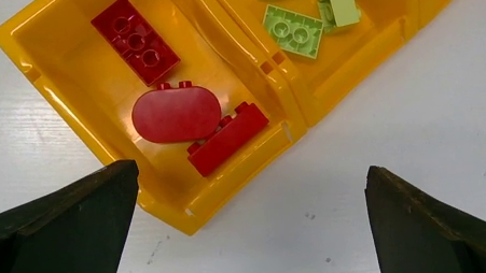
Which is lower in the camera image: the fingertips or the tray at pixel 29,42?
The fingertips are lower in the camera image.
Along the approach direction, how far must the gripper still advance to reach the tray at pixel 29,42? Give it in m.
It's 0.122 m.
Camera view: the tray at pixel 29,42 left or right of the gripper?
Going by the photo, left.
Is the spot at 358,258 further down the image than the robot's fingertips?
Yes.
